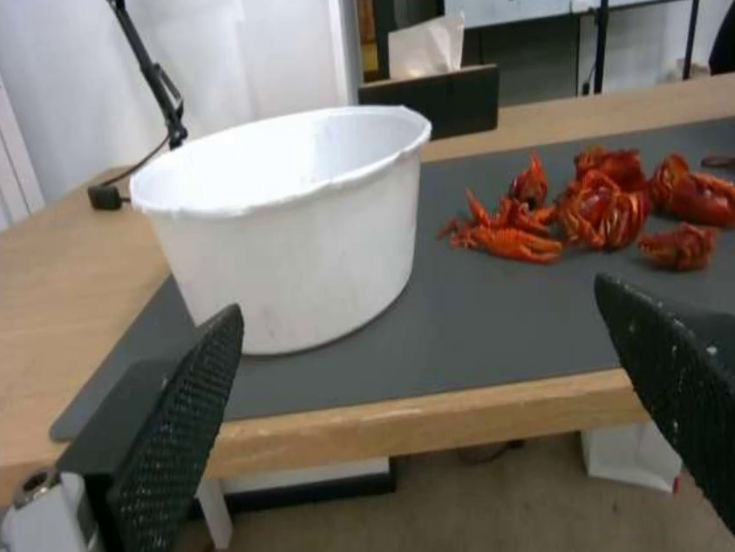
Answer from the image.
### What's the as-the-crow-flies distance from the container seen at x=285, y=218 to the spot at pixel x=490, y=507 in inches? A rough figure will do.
They're about 42 inches apart.

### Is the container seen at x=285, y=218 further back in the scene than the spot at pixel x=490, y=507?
No

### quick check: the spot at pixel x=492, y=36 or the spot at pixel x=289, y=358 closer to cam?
That's the spot at pixel x=289, y=358.

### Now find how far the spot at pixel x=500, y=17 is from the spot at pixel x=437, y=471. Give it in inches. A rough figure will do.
Around 73 inches.

